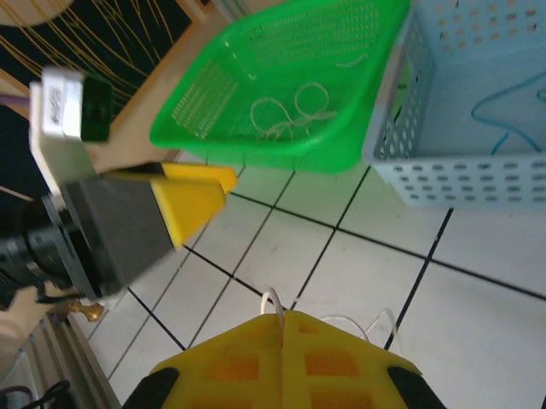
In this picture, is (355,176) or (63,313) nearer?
(355,176)

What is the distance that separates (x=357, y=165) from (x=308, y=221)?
3.36 inches

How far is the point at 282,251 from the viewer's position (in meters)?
0.38

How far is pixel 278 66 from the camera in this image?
1.895 ft

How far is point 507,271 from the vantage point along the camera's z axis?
251mm

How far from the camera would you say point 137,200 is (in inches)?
6.28

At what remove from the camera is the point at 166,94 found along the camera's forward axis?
0.69 meters

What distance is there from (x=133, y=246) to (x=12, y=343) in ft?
2.10

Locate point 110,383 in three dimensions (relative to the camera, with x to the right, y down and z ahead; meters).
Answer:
(-0.210, 0.228, 0.433)

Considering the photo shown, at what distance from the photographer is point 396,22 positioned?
12.94 inches

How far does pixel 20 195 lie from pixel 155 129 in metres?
0.27

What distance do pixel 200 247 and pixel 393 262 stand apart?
0.27 meters

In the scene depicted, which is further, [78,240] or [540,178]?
[540,178]

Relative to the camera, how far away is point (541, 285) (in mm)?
236

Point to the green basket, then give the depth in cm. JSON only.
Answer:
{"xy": [214, 129], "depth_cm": 60.0}

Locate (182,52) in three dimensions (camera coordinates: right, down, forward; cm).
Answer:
(-18.6, -32.2, 69.3)

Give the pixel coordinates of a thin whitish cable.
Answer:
(271, 301)

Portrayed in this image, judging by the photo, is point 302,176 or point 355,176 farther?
point 302,176

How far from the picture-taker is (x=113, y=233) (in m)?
0.16
